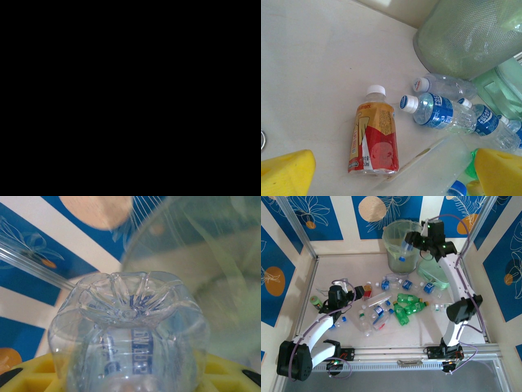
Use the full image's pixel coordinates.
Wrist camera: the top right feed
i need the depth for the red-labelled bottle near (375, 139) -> 195 mm.
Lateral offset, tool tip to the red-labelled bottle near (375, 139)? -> Left: 22 mm.
